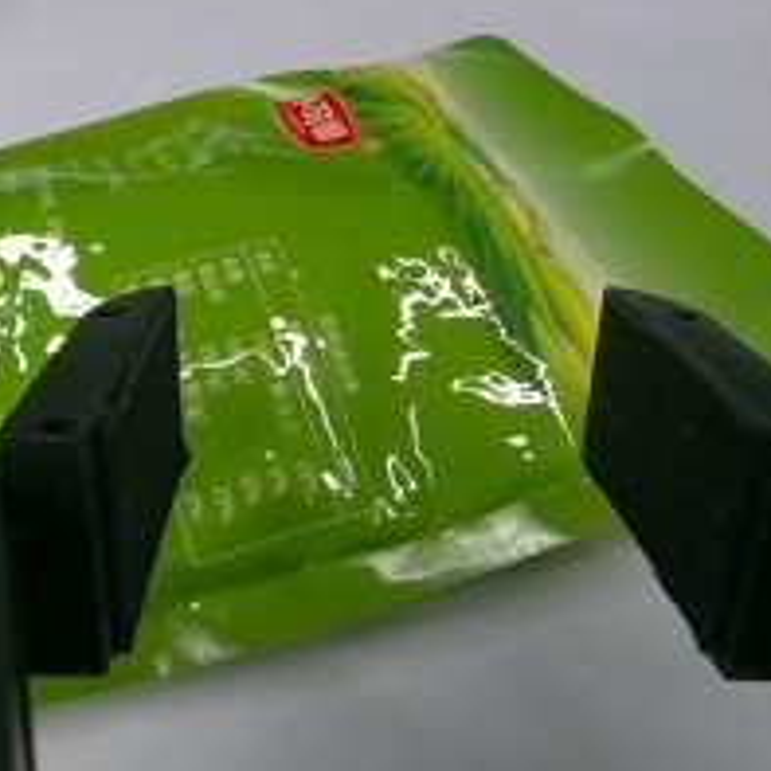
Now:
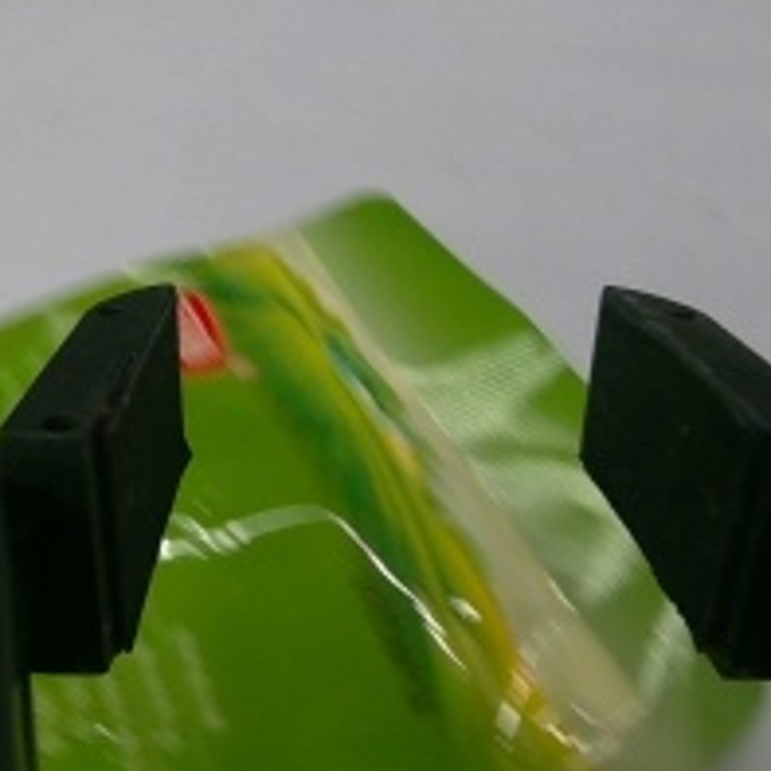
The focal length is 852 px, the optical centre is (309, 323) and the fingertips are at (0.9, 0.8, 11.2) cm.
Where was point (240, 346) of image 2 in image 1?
[368, 130]
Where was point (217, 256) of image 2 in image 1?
[342, 71]
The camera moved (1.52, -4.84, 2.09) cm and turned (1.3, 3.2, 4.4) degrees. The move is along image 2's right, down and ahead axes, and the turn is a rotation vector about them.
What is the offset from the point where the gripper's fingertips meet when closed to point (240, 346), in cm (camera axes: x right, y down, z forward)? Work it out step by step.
Match in image 1: (368, 130)
Lens distortion: small
Corrected for the turn = (368, 130) rotated by (-1.3, -3.2, -4.4) degrees = (306, 148)
Shift in y = 148 - 346 = -198 px
Pixels from centre = 148 - 323 = -175 px
Depth = (focal length * move down - pixels from centre * move ahead) / shift = (852 * (-4.84) - (-175) * 2.09) / (-198) = (-4123.68 - (-365.75)) / (-198) = -3757.93 / (-198) = 19.0 cm
Right of the camera = (x - centre x) * depth / focal length = (240 - 309) * 19.0 / 852 = -1.5 cm
Down from the camera = (y - centre y) * depth / focal length = (346 - 323) * 19.0 / 852 = 0.5 cm
From the fingertips = (right, down, depth) - fingertips = (-1.5, 0.5, 19.0) - (0.9, 0.8, 11.2) = (-2.4, -0.3, 7.8) cm
If I closed now, would that point be between the fingertips? no
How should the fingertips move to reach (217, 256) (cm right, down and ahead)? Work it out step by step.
Match in image 1: (342, 71)
Lens distortion: small
Corrected for the turn = (342, 71) rotated by (-1.3, -3.2, -4.4) degrees = (276, 92)
Shift in y = 92 - 256 = -164 px
Pixels from centre = 92 - 323 = -231 px
Depth = (focal length * move down - pixels from centre * move ahead) / shift = (852 * (-4.84) - (-231) * 2.09) / (-164) = (-4123.68 - (-482.79)) / (-164) = -3640.89 / (-164) = 22.2 cm
Right of the camera = (x - centre x) * depth / focal length = (217 - 309) * 22.2 / 852 = -2.4 cm
Down from the camera = (y - centre y) * depth / focal length = (256 - 323) * 22.2 / 852 = -1.7 cm
From the fingertips = (right, down, depth) - fingertips = (-2.4, -1.7, 22.2) - (0.9, 0.8, 11.2) = (-3.3, -2.5, 11.0) cm
If I closed now, would that point be between the fingertips? no
